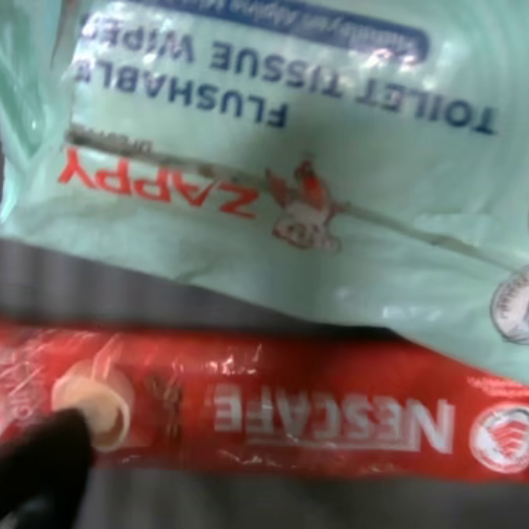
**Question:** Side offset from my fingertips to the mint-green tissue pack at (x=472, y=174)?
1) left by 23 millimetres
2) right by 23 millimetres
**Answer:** 2) right by 23 millimetres

